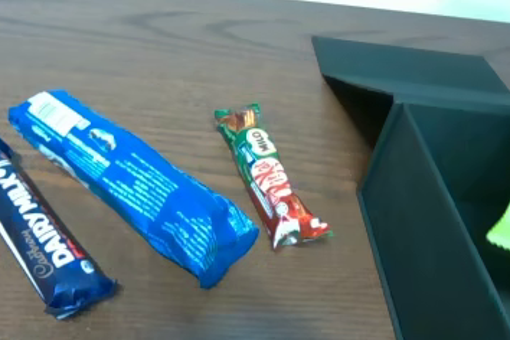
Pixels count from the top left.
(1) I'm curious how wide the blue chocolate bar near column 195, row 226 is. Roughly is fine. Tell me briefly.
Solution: Looks like 4 centimetres.
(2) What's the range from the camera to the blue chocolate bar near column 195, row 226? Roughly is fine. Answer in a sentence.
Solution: I'd say 26 centimetres.
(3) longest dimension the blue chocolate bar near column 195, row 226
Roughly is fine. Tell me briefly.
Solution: Around 17 centimetres, longest side.
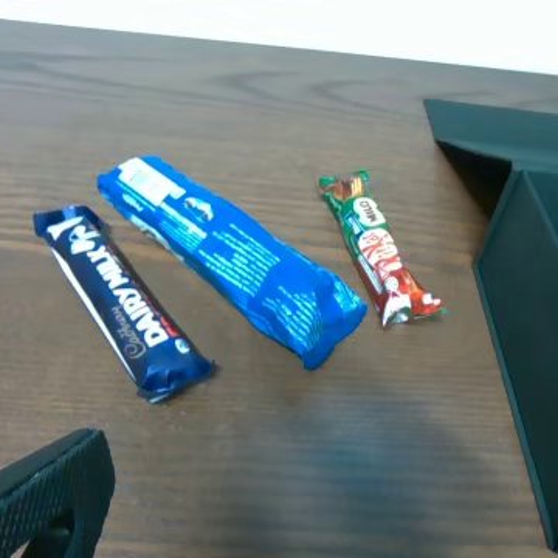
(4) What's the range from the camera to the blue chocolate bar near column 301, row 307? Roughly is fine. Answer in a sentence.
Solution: I'd say 26 centimetres.
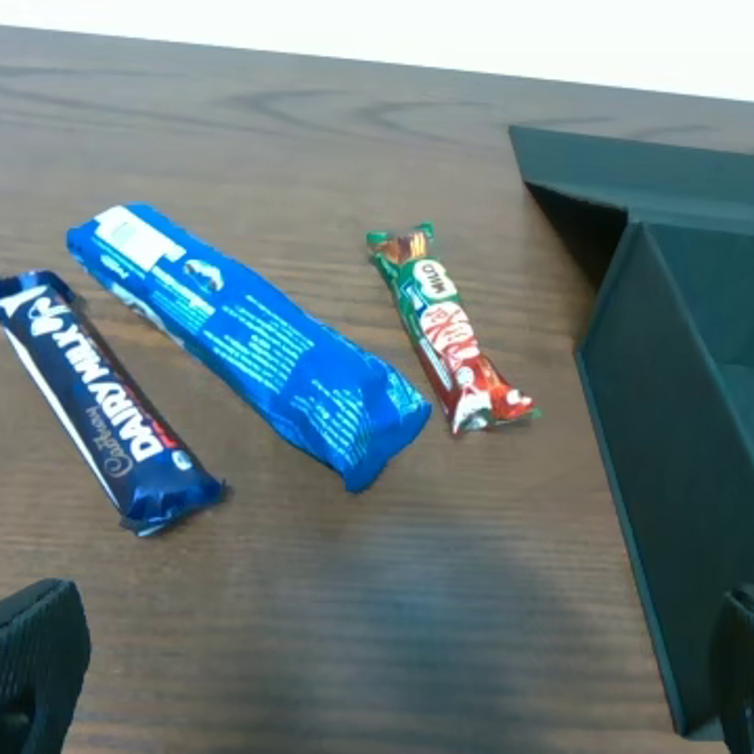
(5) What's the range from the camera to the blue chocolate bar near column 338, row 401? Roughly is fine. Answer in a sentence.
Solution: I'd say 26 centimetres.
